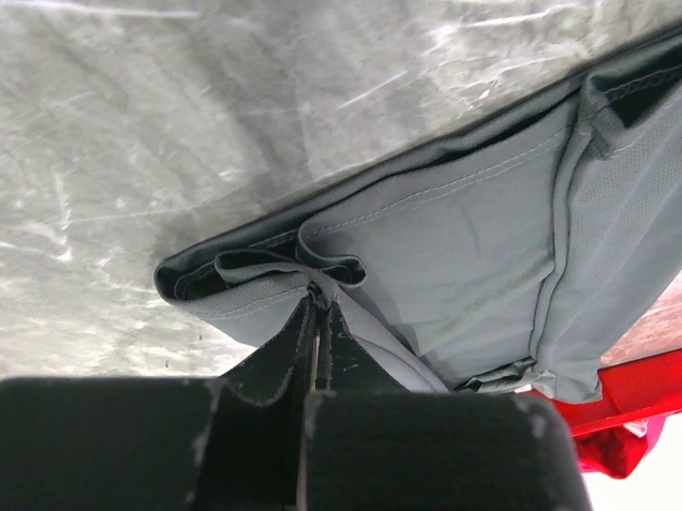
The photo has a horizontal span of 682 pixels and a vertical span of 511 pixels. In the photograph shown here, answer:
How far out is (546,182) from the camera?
16.7cm

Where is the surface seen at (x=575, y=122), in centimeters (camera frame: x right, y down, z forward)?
(7.8, -4.4, 13.9)

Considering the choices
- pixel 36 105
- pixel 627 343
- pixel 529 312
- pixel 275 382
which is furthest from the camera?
pixel 627 343

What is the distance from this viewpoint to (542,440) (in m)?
0.03

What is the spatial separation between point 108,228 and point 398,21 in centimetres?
10.9

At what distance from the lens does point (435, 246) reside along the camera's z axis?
0.19 m

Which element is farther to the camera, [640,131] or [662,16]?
[640,131]

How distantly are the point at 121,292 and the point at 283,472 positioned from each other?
14.0cm

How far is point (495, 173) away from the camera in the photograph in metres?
0.15

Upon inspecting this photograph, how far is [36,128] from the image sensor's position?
0.334 ft

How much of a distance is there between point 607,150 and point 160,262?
6.49 inches

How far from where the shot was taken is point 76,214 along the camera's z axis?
5.11 inches

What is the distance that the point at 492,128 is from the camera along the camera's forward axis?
0.13 metres

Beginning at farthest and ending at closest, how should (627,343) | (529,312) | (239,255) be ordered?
(627,343) → (529,312) → (239,255)

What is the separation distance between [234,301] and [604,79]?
14.6cm

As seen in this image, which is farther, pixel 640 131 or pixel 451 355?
pixel 451 355

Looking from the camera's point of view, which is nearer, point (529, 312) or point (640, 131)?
point (640, 131)

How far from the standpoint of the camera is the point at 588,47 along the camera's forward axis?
115mm

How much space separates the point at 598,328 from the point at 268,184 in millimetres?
358

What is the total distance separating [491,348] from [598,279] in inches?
5.57

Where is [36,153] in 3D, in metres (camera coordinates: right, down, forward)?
(-0.079, -0.027, 0.108)

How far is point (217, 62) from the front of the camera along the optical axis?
97 mm

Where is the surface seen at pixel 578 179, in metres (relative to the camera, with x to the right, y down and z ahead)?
(0.091, -0.029, 0.160)
